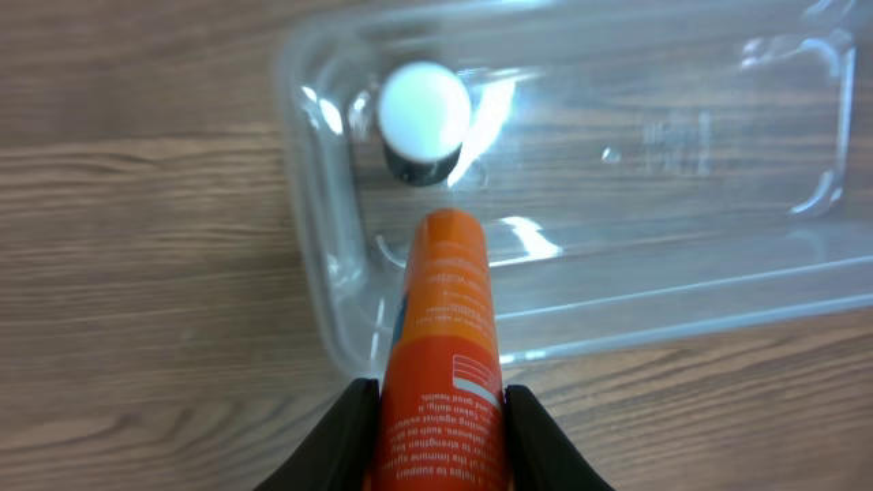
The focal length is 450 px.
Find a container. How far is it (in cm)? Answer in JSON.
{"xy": [647, 177], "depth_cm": 26.4}
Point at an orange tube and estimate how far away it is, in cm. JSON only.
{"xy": [441, 450], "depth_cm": 7.1}
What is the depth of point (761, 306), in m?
0.29
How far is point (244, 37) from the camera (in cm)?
22.9
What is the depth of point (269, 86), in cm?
23.5
